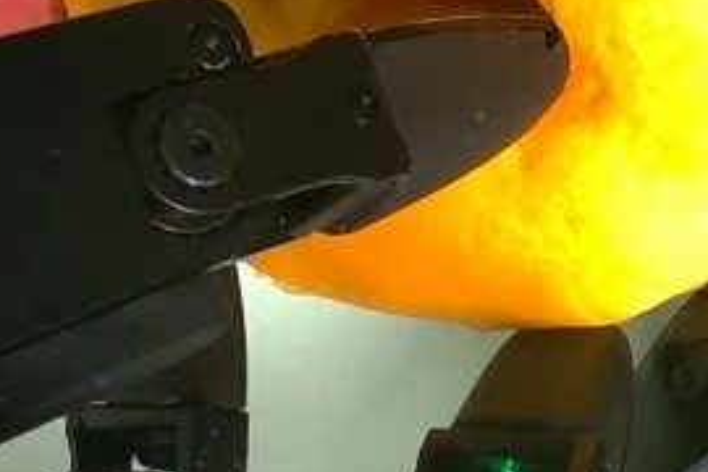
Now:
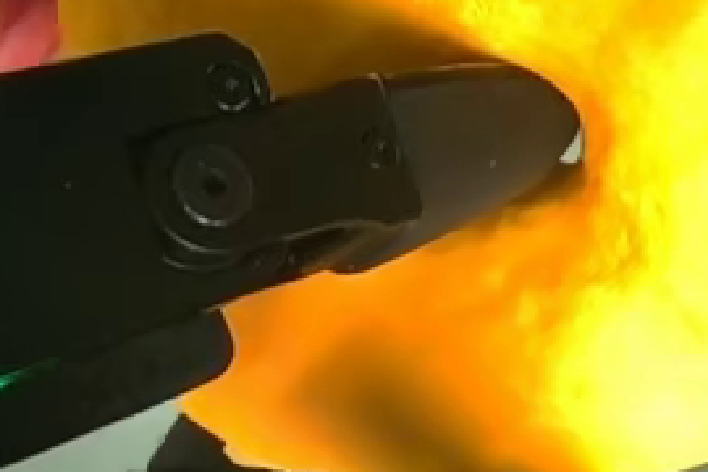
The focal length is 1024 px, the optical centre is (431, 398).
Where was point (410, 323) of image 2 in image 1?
hidden
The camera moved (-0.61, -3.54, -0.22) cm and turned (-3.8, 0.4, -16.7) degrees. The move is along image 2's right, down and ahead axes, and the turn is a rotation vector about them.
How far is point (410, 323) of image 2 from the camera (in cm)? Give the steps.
In image 1: hidden, so can't triangulate
Depth ≈ 12.2 cm
